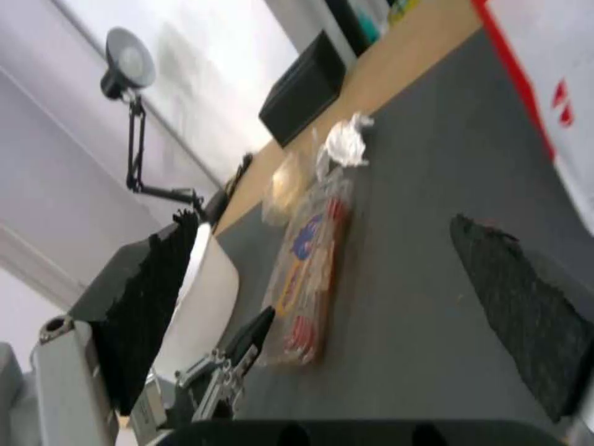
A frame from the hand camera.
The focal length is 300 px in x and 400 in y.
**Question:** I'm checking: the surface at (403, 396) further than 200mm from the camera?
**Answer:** yes

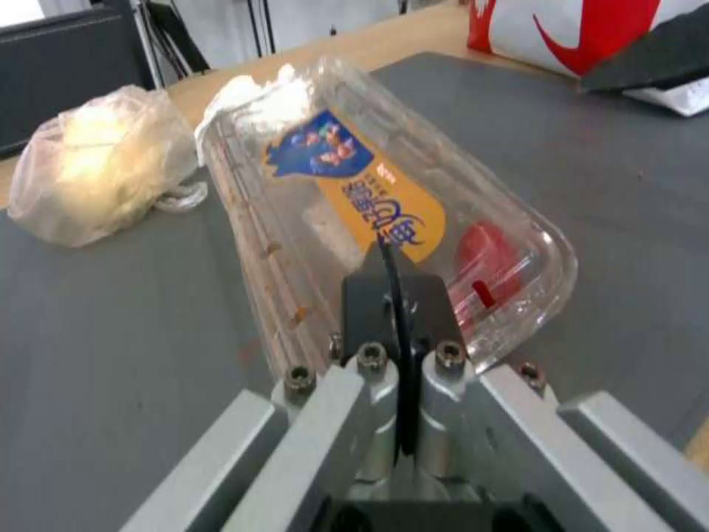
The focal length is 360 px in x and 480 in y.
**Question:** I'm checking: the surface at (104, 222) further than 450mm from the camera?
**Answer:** no

